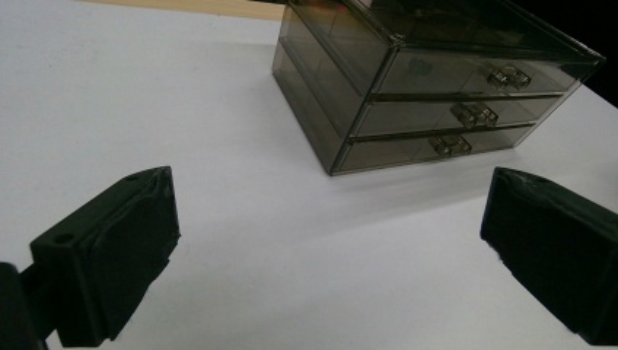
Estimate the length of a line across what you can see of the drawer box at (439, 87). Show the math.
Actual span ≈ 26.2 cm
Opposite edges: (280, 87), (576, 87)
Apparent span = 576 - 280 = 296 px
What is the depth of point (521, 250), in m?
0.08
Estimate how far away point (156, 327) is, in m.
0.14
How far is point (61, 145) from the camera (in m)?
0.19
